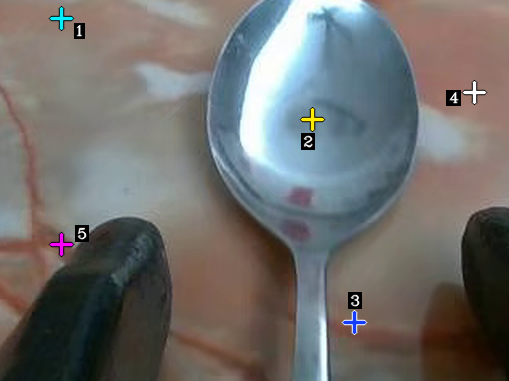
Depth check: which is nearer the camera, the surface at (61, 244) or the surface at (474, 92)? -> The surface at (61, 244).
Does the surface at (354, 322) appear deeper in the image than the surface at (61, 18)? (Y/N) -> N.
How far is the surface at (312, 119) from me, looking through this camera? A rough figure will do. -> 5 in.
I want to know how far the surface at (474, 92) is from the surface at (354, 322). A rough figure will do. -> 3 in.
